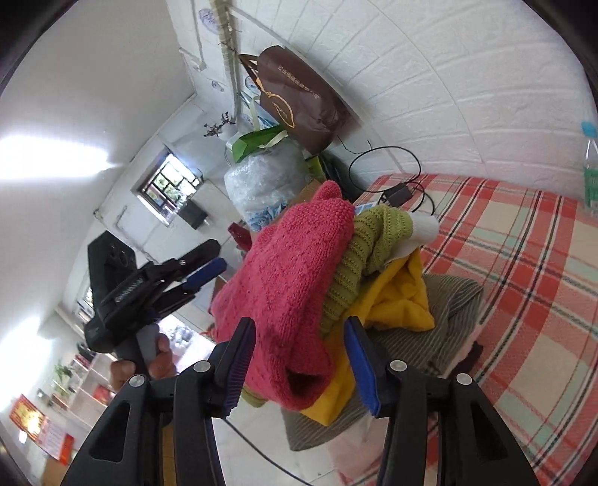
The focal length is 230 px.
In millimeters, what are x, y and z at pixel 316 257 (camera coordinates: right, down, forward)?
(8, -3, 125)

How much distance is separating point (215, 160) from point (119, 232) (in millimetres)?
1084

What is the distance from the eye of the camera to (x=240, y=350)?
0.292ft

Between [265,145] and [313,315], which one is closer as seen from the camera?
[313,315]

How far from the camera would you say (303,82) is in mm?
426

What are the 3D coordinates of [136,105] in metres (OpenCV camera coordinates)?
(-1.034, -0.988, 0.919)

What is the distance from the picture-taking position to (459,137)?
1.042 feet

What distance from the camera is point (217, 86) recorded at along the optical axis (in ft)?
2.921

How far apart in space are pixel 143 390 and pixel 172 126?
2.090 meters

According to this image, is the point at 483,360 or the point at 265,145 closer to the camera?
the point at 483,360

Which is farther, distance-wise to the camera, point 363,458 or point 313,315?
point 363,458

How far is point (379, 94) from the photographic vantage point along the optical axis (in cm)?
38.5

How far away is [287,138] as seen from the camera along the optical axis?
2.547 feet

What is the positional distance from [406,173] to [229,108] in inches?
43.29

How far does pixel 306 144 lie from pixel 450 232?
472 mm

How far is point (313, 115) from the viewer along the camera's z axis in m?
0.477

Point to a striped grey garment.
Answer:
(445, 317)

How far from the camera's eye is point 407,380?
0.065m

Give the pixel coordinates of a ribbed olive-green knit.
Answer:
(377, 231)
